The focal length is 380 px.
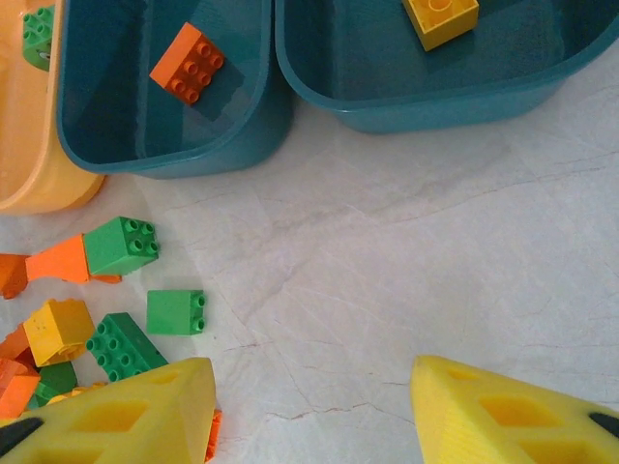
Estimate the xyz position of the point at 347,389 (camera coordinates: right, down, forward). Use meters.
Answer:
(0.026, 0.096, 0.234)

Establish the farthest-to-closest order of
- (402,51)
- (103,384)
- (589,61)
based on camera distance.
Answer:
(103,384)
(402,51)
(589,61)

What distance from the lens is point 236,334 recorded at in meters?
0.265

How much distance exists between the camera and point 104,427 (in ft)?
0.233

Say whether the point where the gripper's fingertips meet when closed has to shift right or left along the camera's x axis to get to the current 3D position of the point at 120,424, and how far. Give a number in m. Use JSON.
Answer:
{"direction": "left", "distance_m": 0.037}

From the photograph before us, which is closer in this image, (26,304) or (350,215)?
(350,215)

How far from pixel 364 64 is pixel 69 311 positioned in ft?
0.956

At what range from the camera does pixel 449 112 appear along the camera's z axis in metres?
0.193

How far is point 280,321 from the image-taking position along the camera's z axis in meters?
0.255

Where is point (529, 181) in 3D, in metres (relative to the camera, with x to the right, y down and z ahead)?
(0.127, -0.029, 0.213)

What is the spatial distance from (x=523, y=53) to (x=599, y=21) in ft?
0.165

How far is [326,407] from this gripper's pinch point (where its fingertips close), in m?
0.162

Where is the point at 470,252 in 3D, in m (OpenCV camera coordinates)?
(0.096, 0.011, 0.219)

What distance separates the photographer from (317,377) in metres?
0.241

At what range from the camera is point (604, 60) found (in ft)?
0.684

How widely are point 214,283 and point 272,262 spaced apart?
4.9 centimetres

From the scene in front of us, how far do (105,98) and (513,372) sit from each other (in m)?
0.333

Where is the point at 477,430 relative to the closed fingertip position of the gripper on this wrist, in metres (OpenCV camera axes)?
(0.025, -0.004, -0.034)

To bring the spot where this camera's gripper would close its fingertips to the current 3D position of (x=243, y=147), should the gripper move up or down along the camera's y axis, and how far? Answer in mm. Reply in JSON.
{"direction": "up", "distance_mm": 87}

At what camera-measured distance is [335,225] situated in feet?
0.821

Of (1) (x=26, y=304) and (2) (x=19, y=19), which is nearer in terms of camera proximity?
(1) (x=26, y=304)

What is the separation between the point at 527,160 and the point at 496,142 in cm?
2.0

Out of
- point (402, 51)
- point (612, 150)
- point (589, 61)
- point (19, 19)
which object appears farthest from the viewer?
point (19, 19)

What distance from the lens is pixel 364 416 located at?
228mm

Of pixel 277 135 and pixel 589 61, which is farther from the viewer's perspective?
pixel 277 135

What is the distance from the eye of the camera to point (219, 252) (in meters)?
0.278

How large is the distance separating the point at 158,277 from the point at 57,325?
8.1cm
